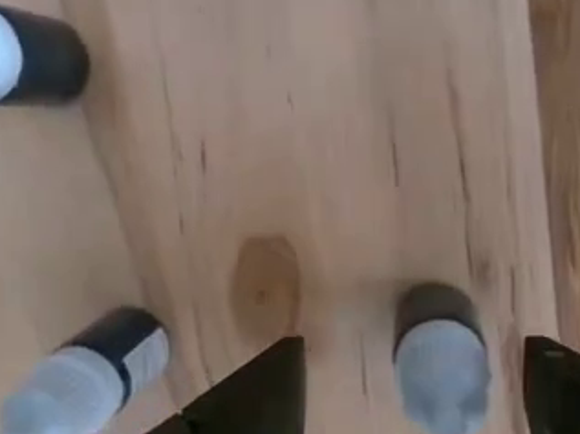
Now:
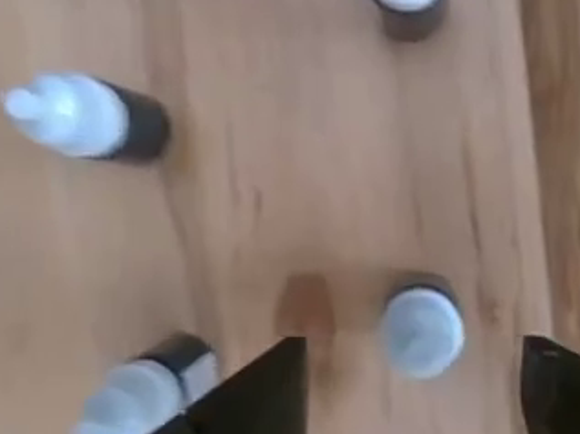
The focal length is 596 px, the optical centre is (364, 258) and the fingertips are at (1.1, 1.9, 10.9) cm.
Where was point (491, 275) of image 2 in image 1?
[482, 230]
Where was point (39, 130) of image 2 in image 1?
out of view
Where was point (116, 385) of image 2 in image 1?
[39, 386]
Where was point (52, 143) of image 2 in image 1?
out of view
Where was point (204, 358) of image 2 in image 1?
[150, 337]
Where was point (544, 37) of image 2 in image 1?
out of view
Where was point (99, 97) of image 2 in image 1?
out of view
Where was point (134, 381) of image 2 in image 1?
[62, 379]
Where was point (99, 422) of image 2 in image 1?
out of view
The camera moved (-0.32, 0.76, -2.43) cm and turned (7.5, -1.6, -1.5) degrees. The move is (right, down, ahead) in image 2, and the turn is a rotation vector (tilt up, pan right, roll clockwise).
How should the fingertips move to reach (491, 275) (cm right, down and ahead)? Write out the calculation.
In image 1: (482, 230)
Lens distortion: small
Without the rotation = (482, 230) rotated by (-7.5, 1.6, 1.5) degrees = (499, 312)
Shift in y = 312 − 275 = 37 px
Pixels from centre = 312 − 258 = 54 px
Depth = (focal length × move down − pixels from centre × move ahead) / shift = (596 × 0.76 − 54 × (-2.43)) / 37 = (452.96 − (-131.22)) / 37 = 584.18 / 37 = 15.8 cm
Right of the camera = (x − centre x) × depth / focal length = (491 − 364) × 15.8 / 596 = 3.4 cm
Down from the camera = (y − centre y) × depth / focal length = (275 − 258) × 15.8 / 596 = 0.5 cm
From the fingertips = (right, down, depth) − fingertips = (3.4, 0.5, 15.8) − (1.1, 1.9, 10.9) = (2.3, -1.4, 4.9) cm
Between the fingers? no
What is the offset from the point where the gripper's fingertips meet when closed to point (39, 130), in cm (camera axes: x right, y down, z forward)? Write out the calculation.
In image 1: out of view, so can't triangulate
Depth by eye ≈ 11.9 cm
Right of the camera = (x − centre x) × depth / focal length = (39 − 364) × 11.9 / 596 = -6.5 cm
Down from the camera = (y − centre y) × depth / focal length = (130 − 258) × 11.9 / 596 = -2.6 cm
From the fingertips = (right, down, depth) − fingertips = (-6.5, -2.6, 11.9) − (1.1, 1.9, 10.9) = (-7.6, -4.5, 1.0) cm
Between the fingers? no
